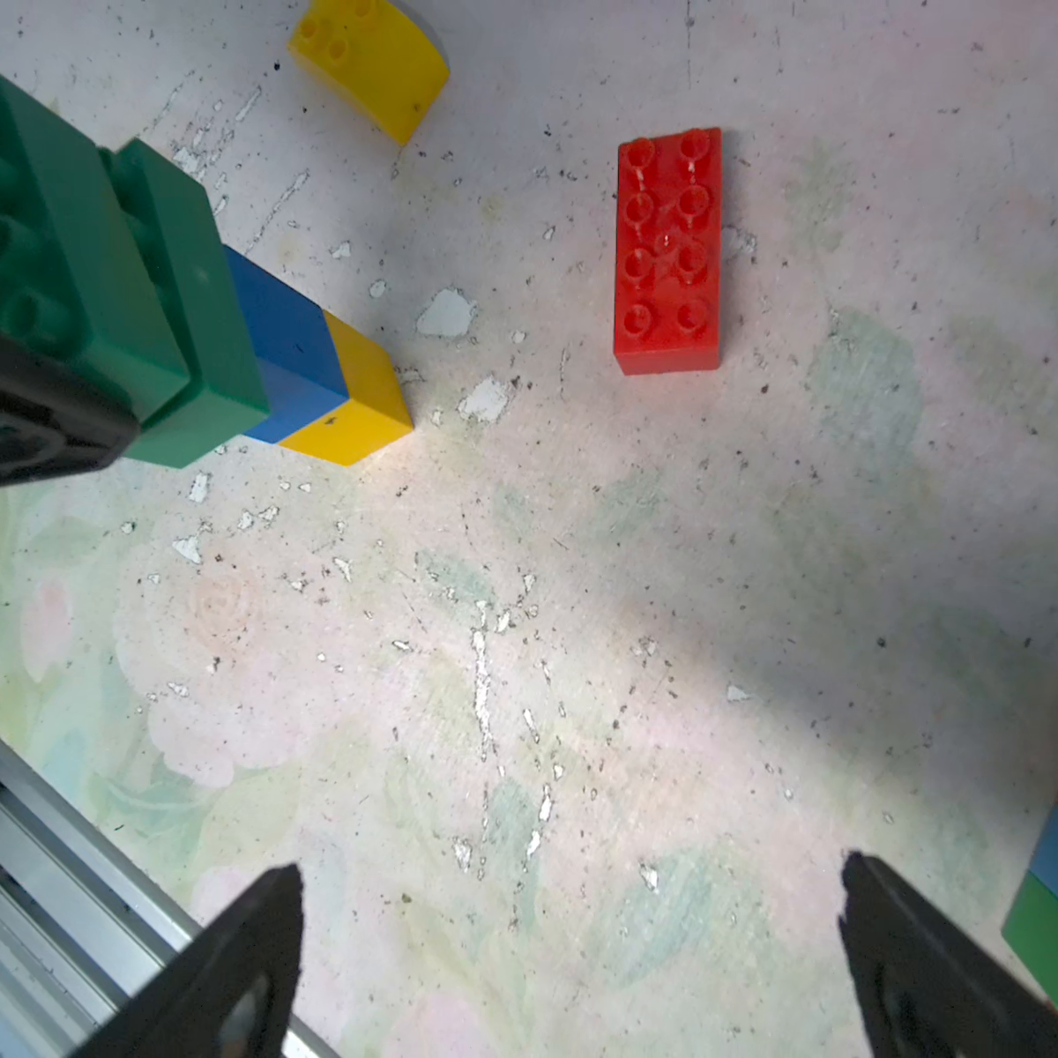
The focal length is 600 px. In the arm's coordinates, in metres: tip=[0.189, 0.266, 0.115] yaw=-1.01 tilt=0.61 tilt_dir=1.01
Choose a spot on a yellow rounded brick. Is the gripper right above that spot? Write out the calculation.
Yellow rounded brick: pixel (371, 63)
Spot straight below the gripper: (653, 742)
Gap right in the picture ≈ -0.096 m
Gap up in the picture ≈ 0.221 m
Picture right, in the arm's axes = (cos(yaw), sin(yaw)) = (cos(-1.01), sin(-1.01)) = (0.532, -0.847)
Picture up, in the arm's axes = (-sin(yaw), cos(yaw)) = (0.847, 0.532)
Move = gap right × picture right + gap up × picture up = -0.096 × (0.532, -0.847) + 0.221 × (0.847, 0.532) = (0.136, 0.199) m
Goal = tip + move = (0.189, 0.266) + (0.136, 0.199) = (0.325, 0.465) m
Length of the move = √(0.136² + 0.199²) = 0.241 m
Lined up (within 0.02 m)? 0.241 ≥ 0.02, so no
